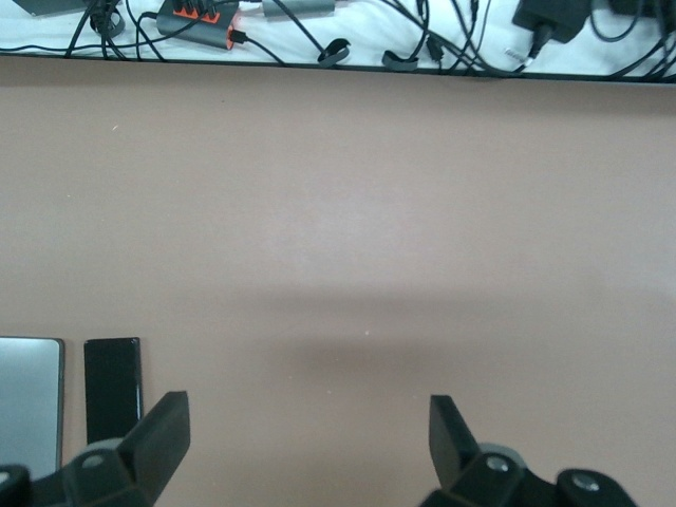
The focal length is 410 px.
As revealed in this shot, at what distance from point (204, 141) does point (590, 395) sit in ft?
2.009

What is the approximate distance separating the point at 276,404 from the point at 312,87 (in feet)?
1.387

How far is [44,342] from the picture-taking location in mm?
537

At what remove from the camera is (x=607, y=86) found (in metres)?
0.534

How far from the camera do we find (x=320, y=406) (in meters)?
0.539

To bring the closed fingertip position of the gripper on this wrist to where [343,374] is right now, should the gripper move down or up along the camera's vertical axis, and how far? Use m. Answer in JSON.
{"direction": "down", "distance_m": 0.097}

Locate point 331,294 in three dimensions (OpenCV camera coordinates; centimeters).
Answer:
(-1.3, 5.1, 53.9)

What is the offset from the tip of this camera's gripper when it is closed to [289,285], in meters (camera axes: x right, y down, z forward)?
(-0.056, -0.019, 0.376)

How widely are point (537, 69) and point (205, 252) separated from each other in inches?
19.67

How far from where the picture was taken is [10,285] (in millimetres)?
547

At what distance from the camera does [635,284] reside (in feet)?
1.747

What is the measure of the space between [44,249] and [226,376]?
0.300 metres

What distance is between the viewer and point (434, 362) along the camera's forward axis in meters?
0.536

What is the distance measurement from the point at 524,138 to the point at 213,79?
420 millimetres

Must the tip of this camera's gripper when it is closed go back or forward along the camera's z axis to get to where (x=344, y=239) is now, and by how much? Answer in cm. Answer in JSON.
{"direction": "forward", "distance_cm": 37.5}

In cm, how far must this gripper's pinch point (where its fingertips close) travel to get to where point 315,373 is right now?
38.8

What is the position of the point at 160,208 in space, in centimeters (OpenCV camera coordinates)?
(-24.1, -6.2, 54.3)

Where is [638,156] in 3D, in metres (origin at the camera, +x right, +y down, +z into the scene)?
(0.392, -0.130, 0.533)

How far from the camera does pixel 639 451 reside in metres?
0.531

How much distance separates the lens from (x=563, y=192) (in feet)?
1.754

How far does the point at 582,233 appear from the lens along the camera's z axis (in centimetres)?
53.4

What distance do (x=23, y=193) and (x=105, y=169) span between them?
116mm
